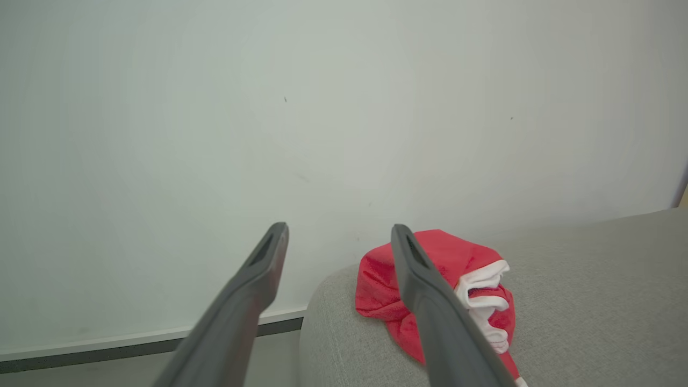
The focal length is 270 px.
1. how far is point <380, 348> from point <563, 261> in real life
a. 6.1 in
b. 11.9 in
b.
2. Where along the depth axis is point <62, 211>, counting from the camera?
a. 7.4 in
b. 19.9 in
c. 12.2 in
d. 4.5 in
b.
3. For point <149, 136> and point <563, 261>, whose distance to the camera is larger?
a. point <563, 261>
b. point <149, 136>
b.
